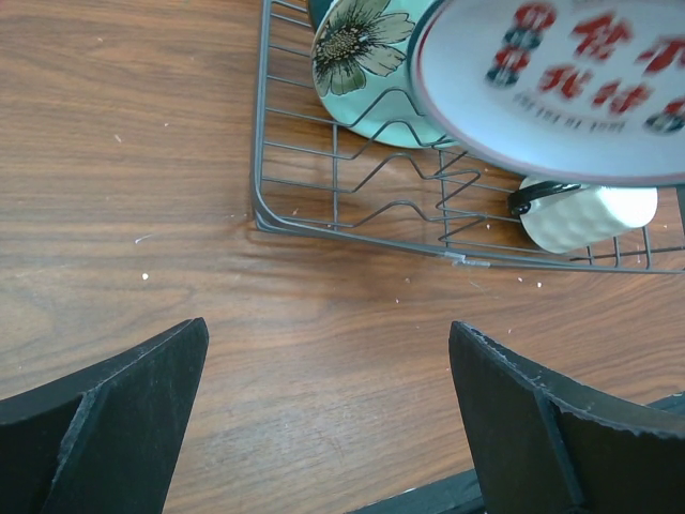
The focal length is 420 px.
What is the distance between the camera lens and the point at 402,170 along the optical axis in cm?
39.4

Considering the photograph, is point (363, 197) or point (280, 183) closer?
point (280, 183)

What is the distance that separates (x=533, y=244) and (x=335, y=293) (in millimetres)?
233

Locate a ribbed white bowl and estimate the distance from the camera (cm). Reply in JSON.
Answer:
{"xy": [589, 214], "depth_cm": 35.7}

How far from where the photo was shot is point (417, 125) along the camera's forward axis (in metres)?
0.349

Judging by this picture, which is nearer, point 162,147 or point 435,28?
point 435,28

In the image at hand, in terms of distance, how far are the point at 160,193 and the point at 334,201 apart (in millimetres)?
137

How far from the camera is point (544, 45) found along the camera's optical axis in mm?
210

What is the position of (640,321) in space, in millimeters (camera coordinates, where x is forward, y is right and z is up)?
(498, 351, -74)

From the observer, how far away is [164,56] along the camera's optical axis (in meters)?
0.324

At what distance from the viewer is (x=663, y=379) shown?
49.3 cm

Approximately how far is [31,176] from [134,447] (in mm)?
257

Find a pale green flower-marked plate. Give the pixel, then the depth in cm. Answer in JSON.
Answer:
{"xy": [359, 54], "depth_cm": 29.2}

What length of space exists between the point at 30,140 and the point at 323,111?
0.718 ft

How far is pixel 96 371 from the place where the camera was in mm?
96

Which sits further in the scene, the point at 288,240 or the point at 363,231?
the point at 363,231

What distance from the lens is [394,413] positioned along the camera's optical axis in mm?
346

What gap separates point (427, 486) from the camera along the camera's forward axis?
346 millimetres

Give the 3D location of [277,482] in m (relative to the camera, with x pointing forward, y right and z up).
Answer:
(0.299, -0.052, -0.160)
